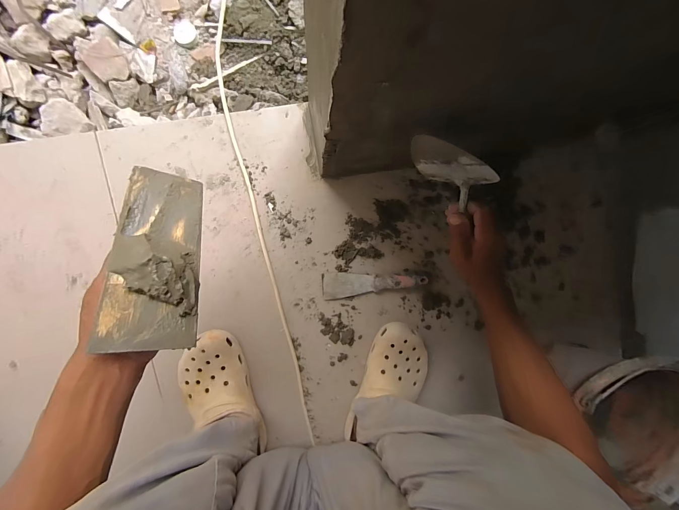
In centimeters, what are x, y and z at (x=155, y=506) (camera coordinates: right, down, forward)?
(-12.9, 17.7, 20.4)

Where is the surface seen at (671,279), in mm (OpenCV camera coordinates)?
(562, 42, 490)

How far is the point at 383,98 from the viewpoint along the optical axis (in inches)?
8.56

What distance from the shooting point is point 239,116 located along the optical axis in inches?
19.37

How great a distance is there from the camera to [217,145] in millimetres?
497

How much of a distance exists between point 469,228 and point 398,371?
276 millimetres

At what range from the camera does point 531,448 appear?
0.614 ft

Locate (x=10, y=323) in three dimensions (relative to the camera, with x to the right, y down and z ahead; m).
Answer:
(-0.572, 0.119, 0.503)

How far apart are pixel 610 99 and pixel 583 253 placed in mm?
280

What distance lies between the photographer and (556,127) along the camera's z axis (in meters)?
0.506

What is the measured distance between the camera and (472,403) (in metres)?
0.569

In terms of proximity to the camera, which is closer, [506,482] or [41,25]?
[506,482]

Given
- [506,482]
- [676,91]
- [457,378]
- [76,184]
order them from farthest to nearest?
[457,378] → [76,184] → [676,91] → [506,482]

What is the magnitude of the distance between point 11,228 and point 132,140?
251 millimetres

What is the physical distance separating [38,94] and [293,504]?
0.770 meters

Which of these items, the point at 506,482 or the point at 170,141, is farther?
the point at 170,141

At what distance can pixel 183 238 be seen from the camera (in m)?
0.301

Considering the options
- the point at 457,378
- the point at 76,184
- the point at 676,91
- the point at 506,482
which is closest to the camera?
the point at 506,482

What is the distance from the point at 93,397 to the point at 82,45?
61.8 centimetres

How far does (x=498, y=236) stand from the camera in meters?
0.544

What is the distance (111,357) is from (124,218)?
0.129 metres

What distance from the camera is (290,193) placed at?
513 millimetres

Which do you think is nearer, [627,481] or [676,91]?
[676,91]
